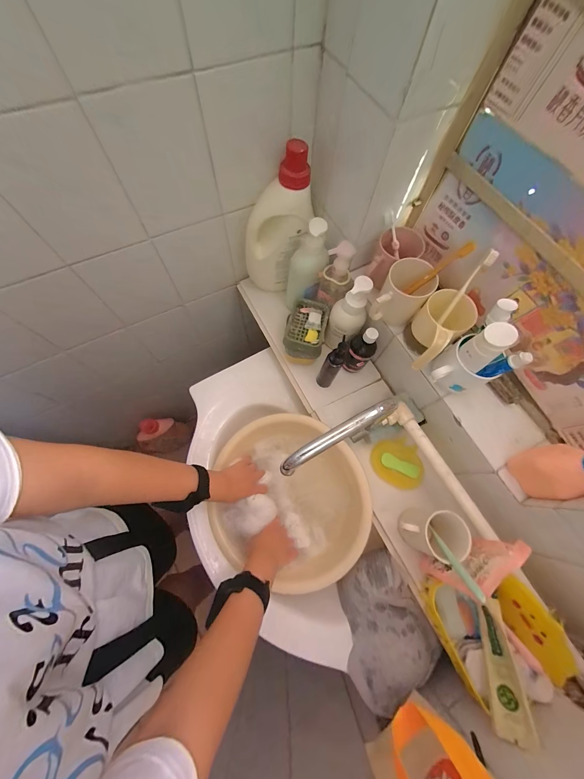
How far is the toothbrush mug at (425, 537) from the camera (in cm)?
48.2
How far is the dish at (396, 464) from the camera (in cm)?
56.3
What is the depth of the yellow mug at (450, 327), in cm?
47.8
